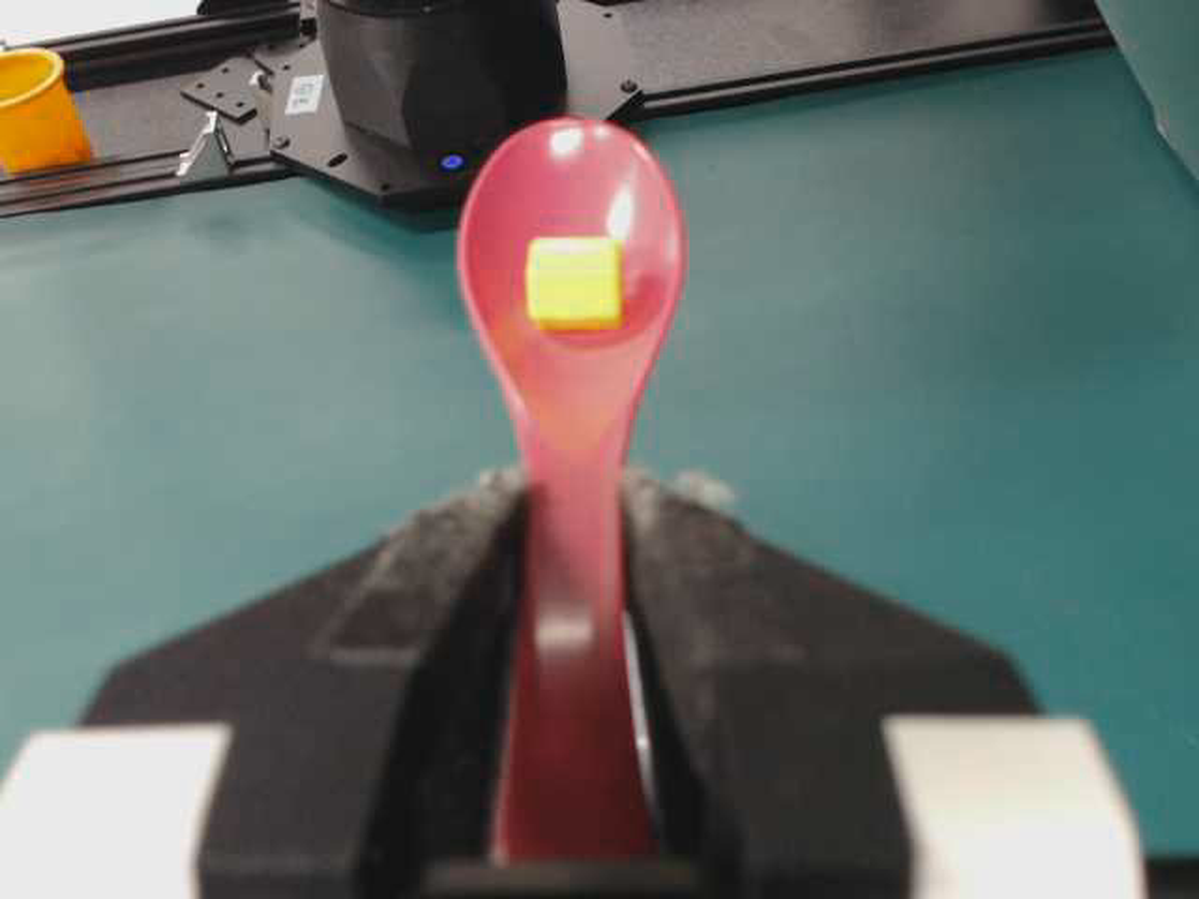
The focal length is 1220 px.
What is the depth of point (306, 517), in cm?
49.7
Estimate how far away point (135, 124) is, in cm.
70.3
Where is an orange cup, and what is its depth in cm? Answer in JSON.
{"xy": [38, 103], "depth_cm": 64.4}
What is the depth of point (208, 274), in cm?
60.8
